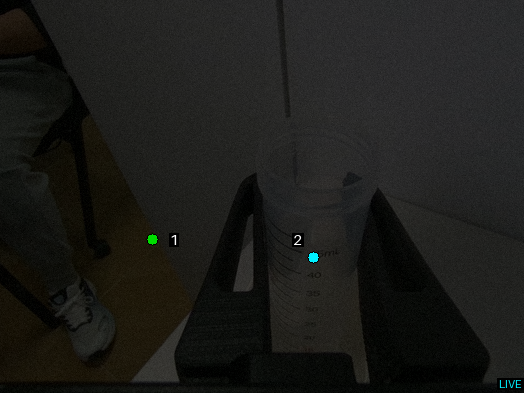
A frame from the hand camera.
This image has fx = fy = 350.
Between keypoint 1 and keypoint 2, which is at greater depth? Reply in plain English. Of keypoint 1 and keypoint 2, the camera is farther from keypoint 1.
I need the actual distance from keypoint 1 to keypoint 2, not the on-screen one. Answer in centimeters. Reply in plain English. A straight line from keypoint 1 to keypoint 2 would be 137.3 cm long.
